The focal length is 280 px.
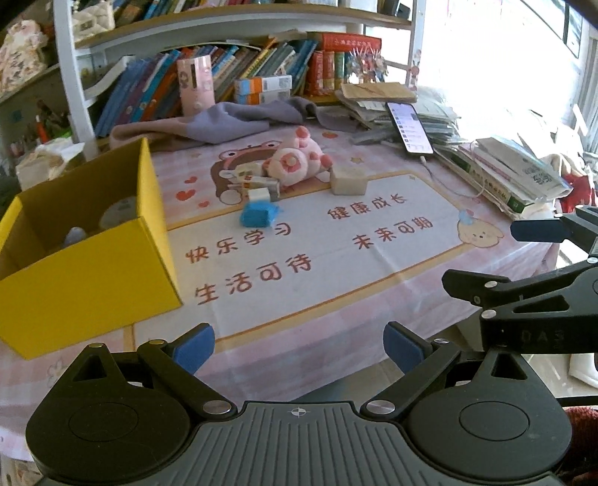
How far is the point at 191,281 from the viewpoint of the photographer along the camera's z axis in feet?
0.965

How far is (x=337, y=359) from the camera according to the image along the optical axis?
278 millimetres

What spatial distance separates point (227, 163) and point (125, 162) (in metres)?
0.207

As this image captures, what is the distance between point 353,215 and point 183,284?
0.239 meters

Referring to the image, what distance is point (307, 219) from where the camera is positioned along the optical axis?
372mm

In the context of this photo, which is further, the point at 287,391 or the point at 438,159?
the point at 438,159

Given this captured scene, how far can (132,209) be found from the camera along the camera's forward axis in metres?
0.331

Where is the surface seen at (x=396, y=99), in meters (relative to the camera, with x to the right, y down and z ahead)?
(0.228, -0.377, 0.555)

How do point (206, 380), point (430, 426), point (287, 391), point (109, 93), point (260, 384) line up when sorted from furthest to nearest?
1. point (109, 93)
2. point (287, 391)
3. point (260, 384)
4. point (206, 380)
5. point (430, 426)

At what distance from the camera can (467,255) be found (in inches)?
13.05

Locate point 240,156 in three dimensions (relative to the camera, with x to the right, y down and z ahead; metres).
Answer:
(-0.118, -0.198, 0.511)

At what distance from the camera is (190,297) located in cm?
28.0

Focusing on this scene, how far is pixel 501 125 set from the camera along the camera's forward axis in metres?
1.045

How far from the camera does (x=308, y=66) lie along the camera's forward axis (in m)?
0.671

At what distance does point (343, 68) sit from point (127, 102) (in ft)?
2.155

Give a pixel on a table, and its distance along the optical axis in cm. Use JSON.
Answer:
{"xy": [168, 317], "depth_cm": 25.9}

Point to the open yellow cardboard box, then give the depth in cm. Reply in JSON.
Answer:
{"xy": [86, 277], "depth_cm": 18.7}

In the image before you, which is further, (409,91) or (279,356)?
(409,91)

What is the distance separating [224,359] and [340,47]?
862mm
